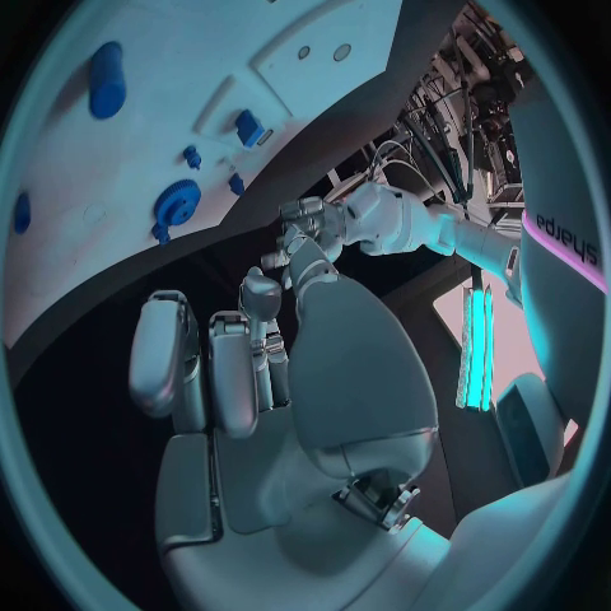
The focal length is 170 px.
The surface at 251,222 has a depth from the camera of 523mm.
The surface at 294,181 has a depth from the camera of 445mm.
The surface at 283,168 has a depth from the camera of 323mm.
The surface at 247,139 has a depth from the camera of 126mm.
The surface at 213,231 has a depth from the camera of 354mm.
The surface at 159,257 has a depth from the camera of 252mm.
